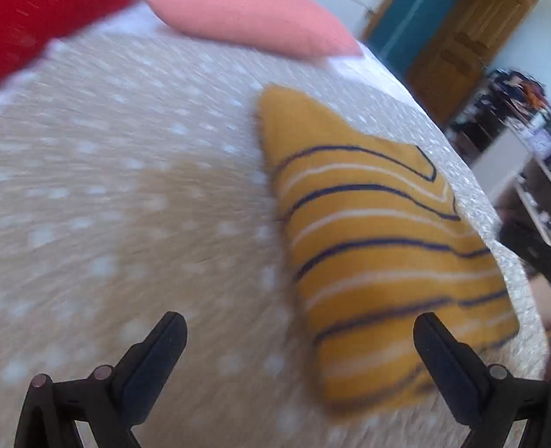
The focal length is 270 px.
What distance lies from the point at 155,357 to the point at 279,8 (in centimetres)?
50.6

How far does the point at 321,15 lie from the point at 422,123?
324 mm

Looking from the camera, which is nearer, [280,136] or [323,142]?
[323,142]

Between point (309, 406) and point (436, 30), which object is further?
point (436, 30)

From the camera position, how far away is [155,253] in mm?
163

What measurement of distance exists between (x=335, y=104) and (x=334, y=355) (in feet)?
1.21

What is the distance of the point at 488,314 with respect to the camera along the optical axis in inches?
5.89

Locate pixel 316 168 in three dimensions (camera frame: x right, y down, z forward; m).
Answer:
(0.027, -0.038, 0.177)

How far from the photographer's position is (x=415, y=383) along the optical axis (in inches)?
4.45

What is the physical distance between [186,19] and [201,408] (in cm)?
51.6

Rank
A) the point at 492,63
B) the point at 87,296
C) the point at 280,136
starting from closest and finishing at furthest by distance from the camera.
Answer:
the point at 87,296
the point at 280,136
the point at 492,63

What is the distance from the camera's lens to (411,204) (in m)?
0.17

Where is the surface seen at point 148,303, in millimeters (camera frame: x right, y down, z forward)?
(-76, 46, 142)

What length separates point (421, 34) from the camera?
217.0 centimetres

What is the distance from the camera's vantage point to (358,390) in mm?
107

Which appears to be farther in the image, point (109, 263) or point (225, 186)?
point (225, 186)

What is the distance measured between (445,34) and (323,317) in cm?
332.8

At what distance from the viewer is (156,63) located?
0.970ft

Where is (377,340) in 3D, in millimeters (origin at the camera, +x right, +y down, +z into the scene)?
(49, 56, 114)

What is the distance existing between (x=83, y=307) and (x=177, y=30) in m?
0.49

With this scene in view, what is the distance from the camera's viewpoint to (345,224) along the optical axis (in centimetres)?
14.8

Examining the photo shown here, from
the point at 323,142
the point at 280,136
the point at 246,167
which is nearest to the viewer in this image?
the point at 323,142

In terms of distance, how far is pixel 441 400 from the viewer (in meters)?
0.15
